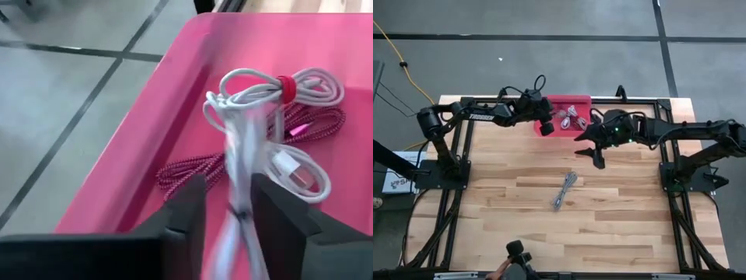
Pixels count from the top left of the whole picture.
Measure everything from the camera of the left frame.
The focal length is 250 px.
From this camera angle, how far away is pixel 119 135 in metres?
0.19

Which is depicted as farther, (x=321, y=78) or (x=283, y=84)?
(x=321, y=78)

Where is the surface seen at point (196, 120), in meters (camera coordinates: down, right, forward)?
(-0.020, 0.010, 0.250)

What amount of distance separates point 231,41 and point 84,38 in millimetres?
2327

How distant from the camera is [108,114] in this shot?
1.61 metres

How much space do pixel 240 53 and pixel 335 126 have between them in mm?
114

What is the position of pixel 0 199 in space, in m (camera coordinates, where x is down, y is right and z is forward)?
(0.339, -1.049, 1.529)

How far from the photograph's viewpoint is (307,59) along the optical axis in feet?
0.71

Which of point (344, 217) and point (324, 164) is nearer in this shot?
point (344, 217)

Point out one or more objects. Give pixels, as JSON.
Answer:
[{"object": "dark red braided cable", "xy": [193, 168]}, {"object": "red tie", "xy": [288, 89]}, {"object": "blurred pale grey cable", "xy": [234, 168]}]

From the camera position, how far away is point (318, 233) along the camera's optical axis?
0.06 metres

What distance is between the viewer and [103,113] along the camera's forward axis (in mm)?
1638

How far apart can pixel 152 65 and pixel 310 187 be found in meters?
1.69

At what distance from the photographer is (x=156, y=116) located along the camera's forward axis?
226 mm

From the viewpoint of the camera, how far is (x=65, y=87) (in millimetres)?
1935

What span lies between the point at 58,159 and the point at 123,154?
1.52 m

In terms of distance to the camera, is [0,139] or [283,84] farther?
[0,139]

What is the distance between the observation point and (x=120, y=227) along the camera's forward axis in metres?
0.20
